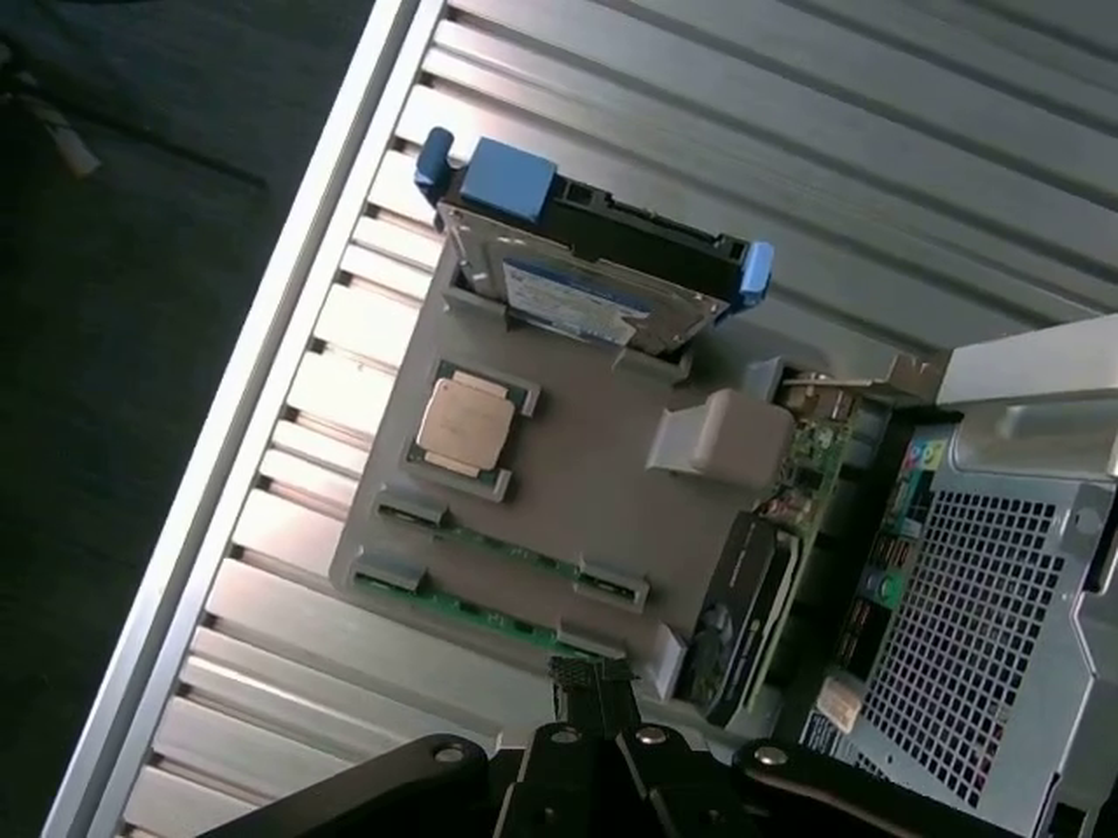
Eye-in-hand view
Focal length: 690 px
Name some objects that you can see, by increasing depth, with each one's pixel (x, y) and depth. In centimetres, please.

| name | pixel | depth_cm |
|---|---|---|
| hard drive | [566, 257] | 22.9 |
| green RAM stick | [451, 531] | 34.8 |
| green RAM stick | [446, 604] | 35.0 |
| CPU processor | [463, 430] | 35.3 |

